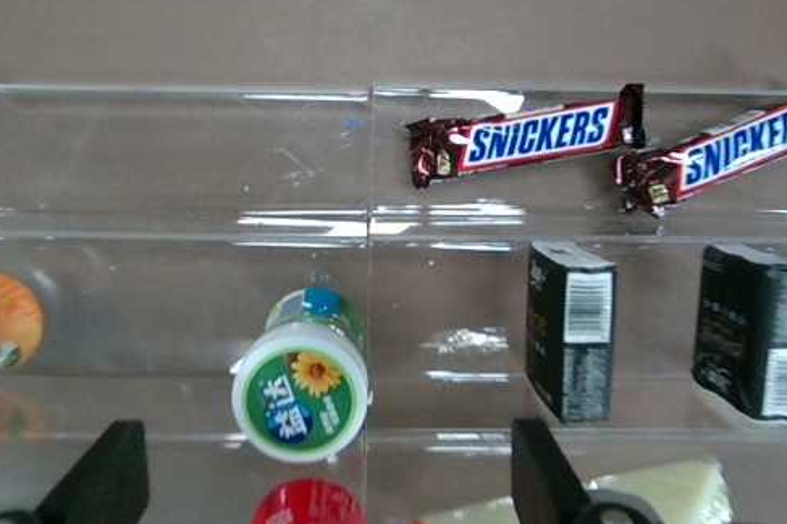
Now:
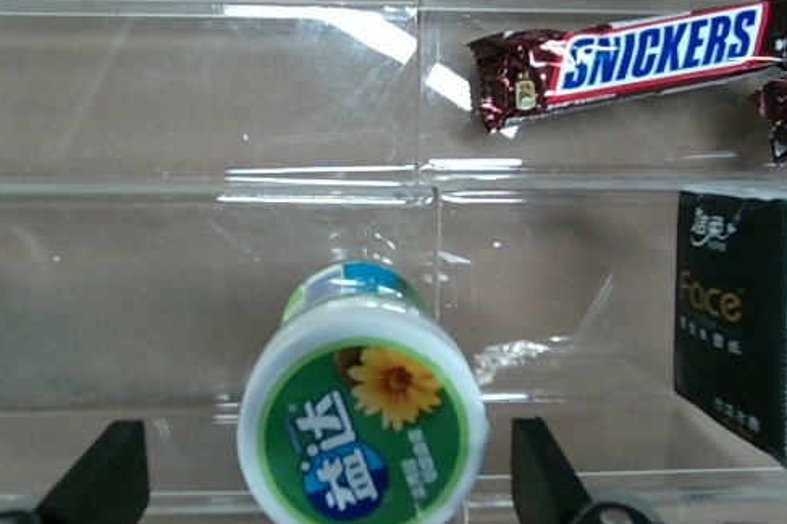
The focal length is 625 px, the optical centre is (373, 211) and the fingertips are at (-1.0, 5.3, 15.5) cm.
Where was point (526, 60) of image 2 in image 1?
[444, 139]
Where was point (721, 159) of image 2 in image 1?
[591, 207]
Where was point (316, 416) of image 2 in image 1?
[274, 388]
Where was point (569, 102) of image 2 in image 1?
[474, 170]
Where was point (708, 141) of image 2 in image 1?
[584, 193]
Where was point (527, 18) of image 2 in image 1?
[451, 103]
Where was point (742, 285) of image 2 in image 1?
[546, 314]
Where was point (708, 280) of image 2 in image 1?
[534, 307]
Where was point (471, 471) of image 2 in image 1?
[358, 420]
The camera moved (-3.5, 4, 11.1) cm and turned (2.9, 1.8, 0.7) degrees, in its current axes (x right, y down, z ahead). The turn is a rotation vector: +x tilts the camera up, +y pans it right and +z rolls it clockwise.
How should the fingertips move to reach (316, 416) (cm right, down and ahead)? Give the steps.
Same point in image 1: (274, 388)
Lens distortion: small
Without the rotation = (274, 388) rotated by (-2.9, -1.8, -0.7) degrees = (254, 425)
Shift in x = 254 − 316 = -62 px
Pixels from centre = 254 − 373 = -119 px
Depth = (focal length × move right − pixels from centre × move ahead) / shift = (625 × (-3.5) − (-119) × 11.1) / (-62) = (-2187.5 − (-1320.9)) / (-62) = -866.6 / (-62) = 14.0 cm
Right of the camera = (x − centre x) × depth / focal length = (316 − 373) × 14.0 / 625 = -1.3 cm
Down from the camera = (y − centre y) × depth / focal length = (416 − 211) × 14.0 / 625 = 4.6 cm
From the fingertips = (right, down, depth) − fingertips = (-1.3, 4.6, 14.0) − (-1.0, 5.3, 15.5) = (-0.3, -0.7, -1.5) cm
Between the fingers? yes
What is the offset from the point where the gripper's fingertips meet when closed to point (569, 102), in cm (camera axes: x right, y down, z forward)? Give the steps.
Same point in image 1: (474, 170)
Lens distortion: small
Without the rotation = (474, 170) rotated by (-2.9, -1.8, -0.7) degrees = (453, 201)
Shift in x = 453 − 569 = -116 px
Pixels from centre = 453 − 373 = 80 px
Depth = (focal length × move right − pixels from centre × move ahead) / shift = (625 × (-3.5) − 80 × 11.1) / (-116) = (-2187.5 − 888) / (-116) = -3075.5 / (-116) = 26.5 cm
Right of the camera = (x − centre x) × depth / focal length = (569 − 373) × 26.5 / 625 = 8.3 cm
Down from the camera = (y − centre y) × depth / focal length = (102 − 211) × 26.5 / 625 = -4.6 cm
From the fingertips = (right, down, depth) − fingertips = (8.3, -4.6, 26.5) − (-1.0, 5.3, 15.5) = (9.3, -9.9, 11.0) cm
Between the fingers? no
